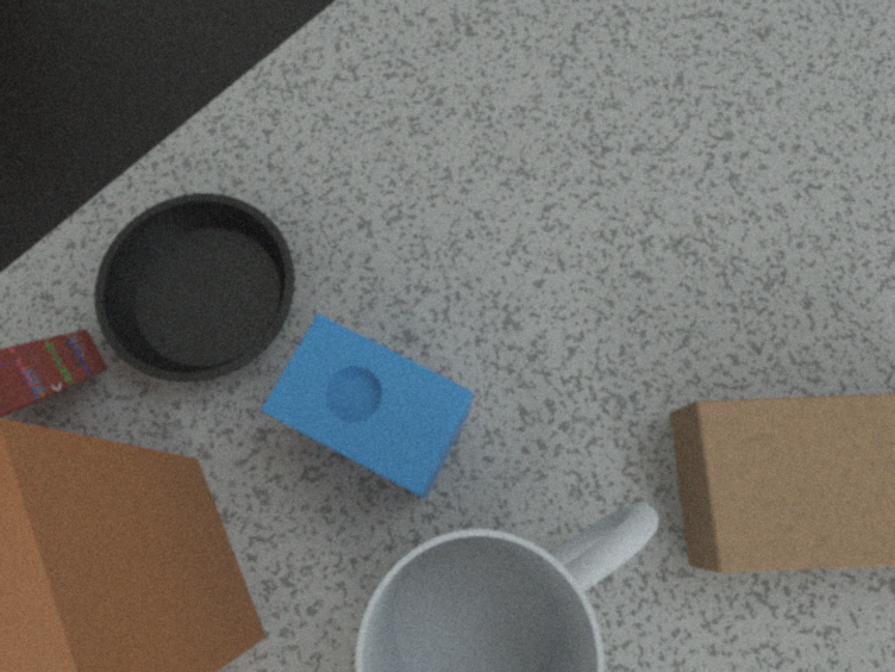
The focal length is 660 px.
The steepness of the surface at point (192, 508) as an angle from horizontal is 90 deg.
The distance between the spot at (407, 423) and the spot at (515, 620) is 3.8 inches.
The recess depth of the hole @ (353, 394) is 0.2 inches.
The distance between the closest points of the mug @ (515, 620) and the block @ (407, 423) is 0.6 inches.
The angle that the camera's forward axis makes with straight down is 15 deg.
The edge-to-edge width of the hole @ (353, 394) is 0.8 inches.
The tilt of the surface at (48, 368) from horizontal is 90 deg.
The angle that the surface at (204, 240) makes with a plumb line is 90 deg.
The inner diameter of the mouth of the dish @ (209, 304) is 3.2 inches.
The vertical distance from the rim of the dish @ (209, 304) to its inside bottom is 0.6 inches.
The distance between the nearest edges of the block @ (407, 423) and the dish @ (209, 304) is 0.9 inches.
